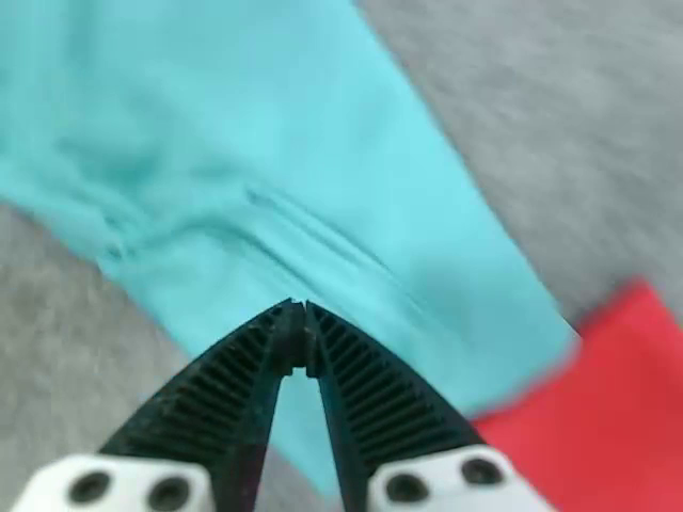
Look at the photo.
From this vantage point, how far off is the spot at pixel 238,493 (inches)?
3.3in
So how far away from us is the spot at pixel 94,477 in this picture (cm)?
7.3cm
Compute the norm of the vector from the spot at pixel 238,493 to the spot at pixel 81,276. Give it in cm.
13.7cm
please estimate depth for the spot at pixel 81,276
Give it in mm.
189mm
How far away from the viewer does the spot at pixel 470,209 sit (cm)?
19.0cm
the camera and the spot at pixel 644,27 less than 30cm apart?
yep
